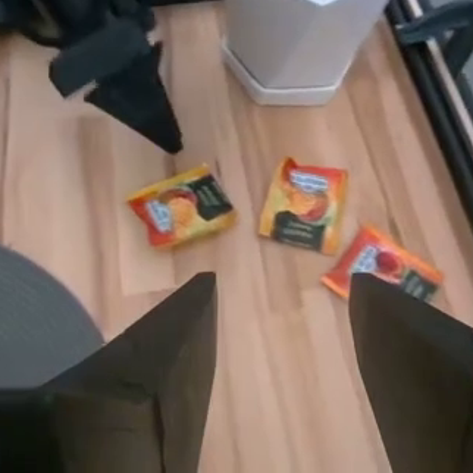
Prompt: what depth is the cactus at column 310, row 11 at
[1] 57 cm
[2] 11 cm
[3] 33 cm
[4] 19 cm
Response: 3

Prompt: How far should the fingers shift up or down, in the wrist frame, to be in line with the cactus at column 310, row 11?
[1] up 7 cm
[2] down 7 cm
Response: 1

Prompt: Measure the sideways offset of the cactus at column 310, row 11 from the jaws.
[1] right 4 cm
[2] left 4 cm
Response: 1

